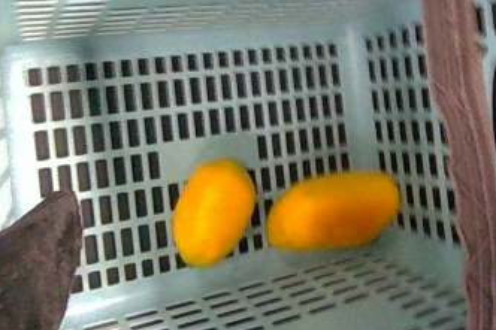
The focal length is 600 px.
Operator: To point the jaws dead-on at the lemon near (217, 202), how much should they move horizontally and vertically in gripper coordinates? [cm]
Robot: Left by 4.2 cm, down by 23.1 cm
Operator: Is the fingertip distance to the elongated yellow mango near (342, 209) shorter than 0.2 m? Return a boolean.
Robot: False
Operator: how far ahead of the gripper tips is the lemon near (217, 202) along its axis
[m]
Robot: 0.257 m
